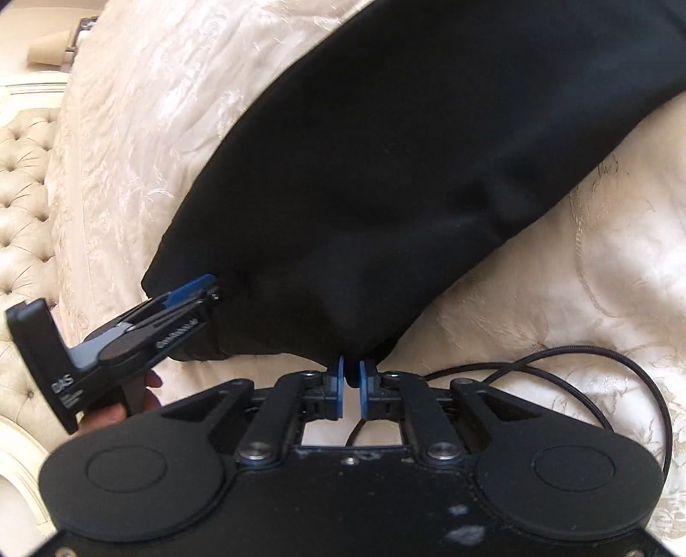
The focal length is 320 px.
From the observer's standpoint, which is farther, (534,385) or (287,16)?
(287,16)

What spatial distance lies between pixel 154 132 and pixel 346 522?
0.444m

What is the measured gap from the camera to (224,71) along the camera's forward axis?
0.759 ft

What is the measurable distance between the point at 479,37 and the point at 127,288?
559 millimetres

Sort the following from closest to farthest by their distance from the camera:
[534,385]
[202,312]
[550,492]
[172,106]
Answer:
[550,492]
[534,385]
[202,312]
[172,106]

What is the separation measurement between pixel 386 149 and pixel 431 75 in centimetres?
4.6

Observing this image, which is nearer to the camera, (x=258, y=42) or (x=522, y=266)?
(x=522, y=266)

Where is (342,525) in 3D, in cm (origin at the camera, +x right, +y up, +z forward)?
(-0.2, -3.8, 3.8)

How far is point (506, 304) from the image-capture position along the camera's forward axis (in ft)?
0.490

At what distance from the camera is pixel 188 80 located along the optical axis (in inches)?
10.62

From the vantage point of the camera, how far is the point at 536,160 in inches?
4.76

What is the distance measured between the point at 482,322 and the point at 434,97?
11.5 centimetres

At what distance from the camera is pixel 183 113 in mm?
276

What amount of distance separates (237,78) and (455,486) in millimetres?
300

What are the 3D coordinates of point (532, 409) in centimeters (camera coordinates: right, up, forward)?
(4.6, -3.3, 6.7)

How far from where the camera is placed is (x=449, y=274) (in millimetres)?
154

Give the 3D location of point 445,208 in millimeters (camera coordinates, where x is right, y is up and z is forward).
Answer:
(45, 35, 148)

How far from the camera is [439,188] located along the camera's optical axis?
14.4 cm

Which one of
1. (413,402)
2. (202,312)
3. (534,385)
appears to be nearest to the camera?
(413,402)

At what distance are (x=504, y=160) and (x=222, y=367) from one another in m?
0.307

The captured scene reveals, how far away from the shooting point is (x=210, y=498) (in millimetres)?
40

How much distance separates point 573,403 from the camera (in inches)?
5.20

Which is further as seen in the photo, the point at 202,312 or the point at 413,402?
the point at 202,312
